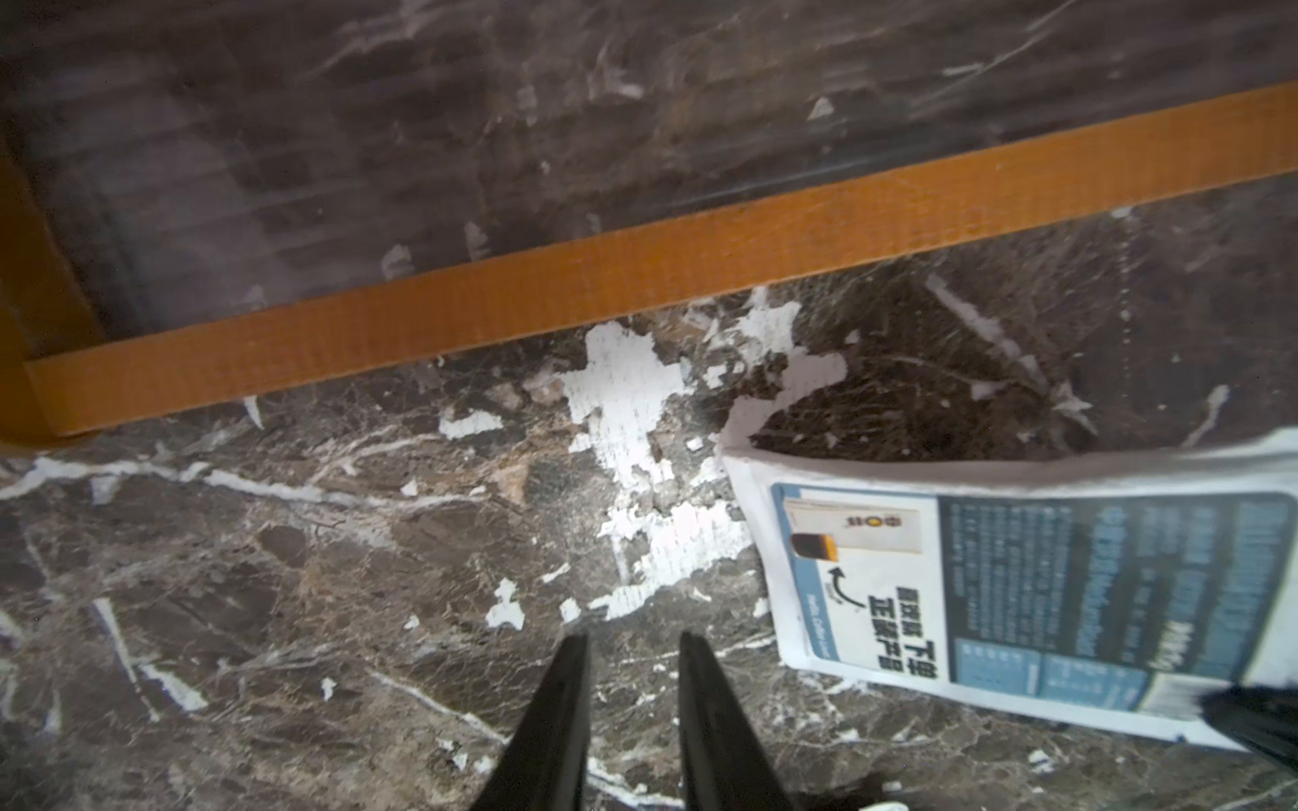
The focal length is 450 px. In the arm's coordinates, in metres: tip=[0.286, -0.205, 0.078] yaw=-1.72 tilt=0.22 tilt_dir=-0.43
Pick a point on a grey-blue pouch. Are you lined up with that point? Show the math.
Grey-blue pouch: at (1019, 590)
Where the gripper would land: (623, 507)
Error right in the picture ≈ 0.106 m
Error up in the picture ≈ -0.004 m
Picture right, in the arm's axes = (cos(yaw), sin(yaw)) = (cos(-1.72), sin(-1.72)) = (-0.149, -0.989)
Picture up, in the arm's axes = (-sin(yaw), cos(yaw)) = (0.989, -0.149)
Move = error right · picture right + error up · picture up = 0.106 · (-0.149, -0.989) + (-0.004) · (0.989, -0.149) = (-0.020, -0.104) m
Goal = tip + move = (0.286, -0.205) + (-0.020, -0.104) = (0.266, -0.309) m
Length of the move = √((-0.020)² + (-0.104)²) = 0.106 m
Lined up (within 0.02 m)? 0.106 ≥ 0.02, so no
